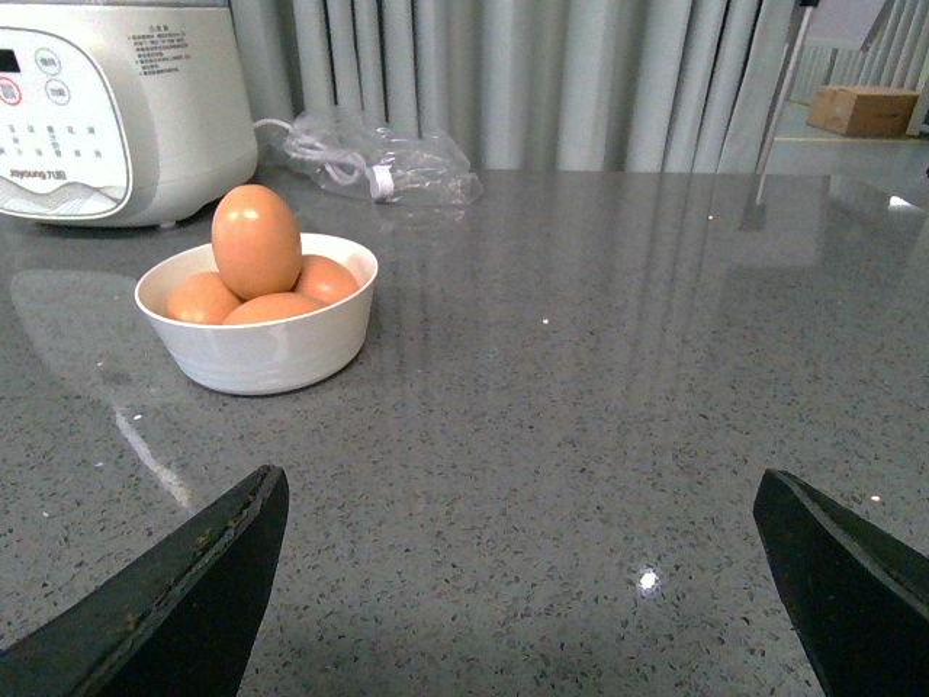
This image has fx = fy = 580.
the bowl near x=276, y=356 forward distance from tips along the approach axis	6.0 inches
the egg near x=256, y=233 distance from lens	10.9 inches
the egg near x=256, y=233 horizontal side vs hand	Left
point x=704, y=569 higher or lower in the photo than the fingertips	Lower
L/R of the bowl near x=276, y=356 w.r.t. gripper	Left
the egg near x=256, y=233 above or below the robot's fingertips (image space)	Above
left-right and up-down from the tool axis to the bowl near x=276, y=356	3.7 inches left, then 2.5 inches down
